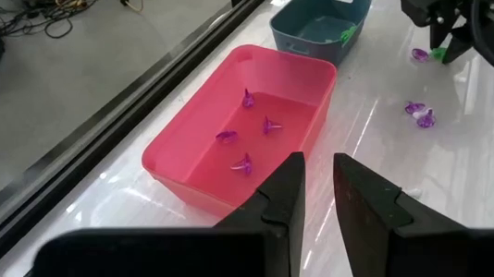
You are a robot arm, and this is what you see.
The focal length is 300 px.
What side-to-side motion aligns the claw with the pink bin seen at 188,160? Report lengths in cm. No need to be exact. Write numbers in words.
left by twelve centimetres
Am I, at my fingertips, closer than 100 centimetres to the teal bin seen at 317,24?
yes
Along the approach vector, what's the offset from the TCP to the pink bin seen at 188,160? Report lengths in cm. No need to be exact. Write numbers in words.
eighteen centimetres
